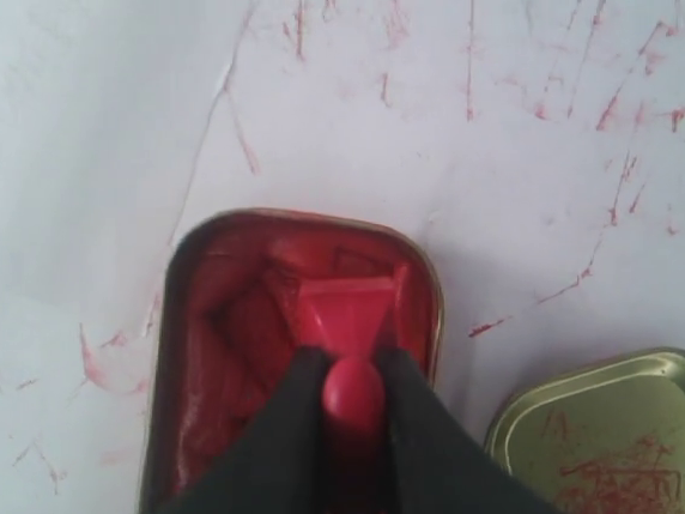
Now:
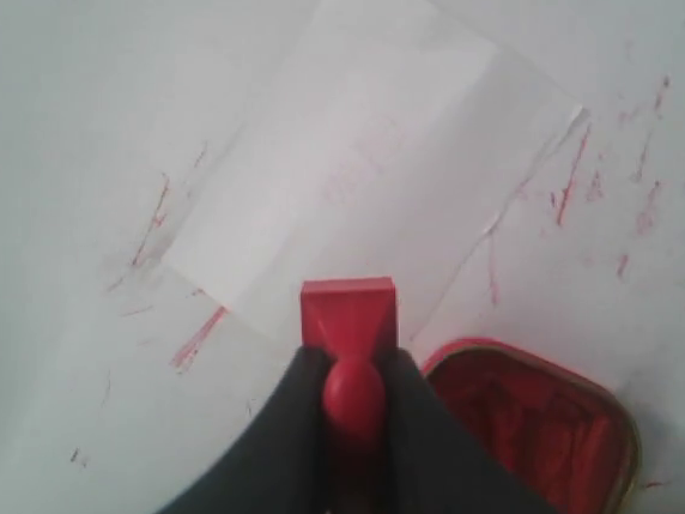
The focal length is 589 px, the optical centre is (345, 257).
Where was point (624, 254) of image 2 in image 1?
[383, 74]
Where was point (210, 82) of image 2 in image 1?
out of view
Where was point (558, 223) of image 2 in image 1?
[299, 56]
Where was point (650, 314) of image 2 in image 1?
[430, 135]
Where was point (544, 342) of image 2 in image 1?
[320, 199]
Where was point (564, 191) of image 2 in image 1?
[296, 16]
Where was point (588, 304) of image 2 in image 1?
[359, 143]
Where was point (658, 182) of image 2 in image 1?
out of view
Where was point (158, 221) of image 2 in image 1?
out of view
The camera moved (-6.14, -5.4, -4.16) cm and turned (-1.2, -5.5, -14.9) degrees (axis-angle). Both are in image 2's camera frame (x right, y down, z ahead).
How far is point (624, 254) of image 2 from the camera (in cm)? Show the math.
Match in image 1: (383, 74)
Lens distortion: small
Corrected for the turn = (383, 74) rotated by (1.2, 5.5, 14.9) degrees = (489, 81)
Shift in y = 81 − 254 = -173 px
Pixels from centre = 81 − 257 = -176 px
Depth = (focal length × move down − pixels from centre × move ahead) / shift = (589 × (-5.4) − (-176) × (-4.16)) / (-173) = (-3180.6 − 732.16) / (-173) = -3912.76 / (-173) = 22.6 cm
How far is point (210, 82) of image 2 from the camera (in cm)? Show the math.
Match in image 1: out of view, so can't triangulate
Depth ≈ 24.6 cm
